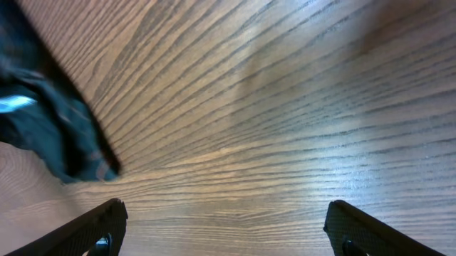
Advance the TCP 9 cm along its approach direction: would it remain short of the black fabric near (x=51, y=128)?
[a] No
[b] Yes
[b]
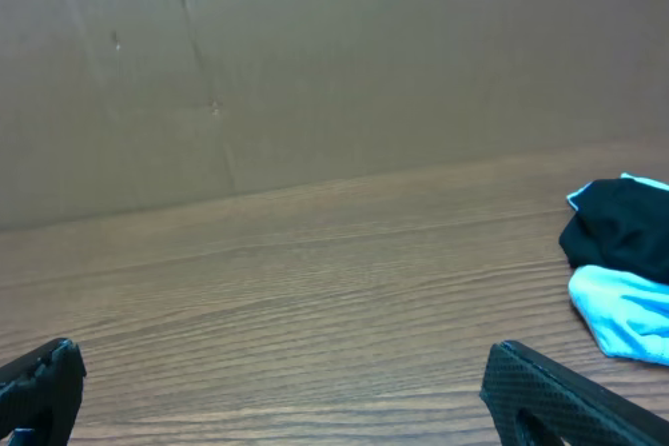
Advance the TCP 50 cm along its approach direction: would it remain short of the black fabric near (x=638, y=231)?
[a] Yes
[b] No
[b]
